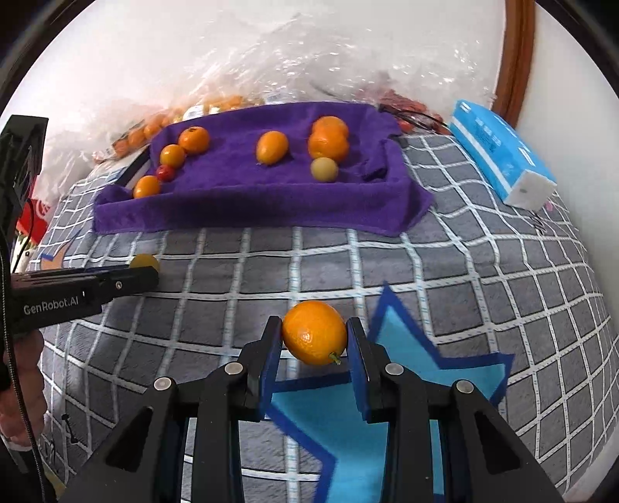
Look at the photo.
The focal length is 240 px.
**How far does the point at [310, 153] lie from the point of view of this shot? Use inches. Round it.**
9in

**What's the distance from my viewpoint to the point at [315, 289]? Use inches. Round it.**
6in

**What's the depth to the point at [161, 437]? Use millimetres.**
40mm

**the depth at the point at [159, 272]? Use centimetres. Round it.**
17cm

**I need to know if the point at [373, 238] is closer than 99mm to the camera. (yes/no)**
no

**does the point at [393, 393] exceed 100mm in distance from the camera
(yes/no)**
no

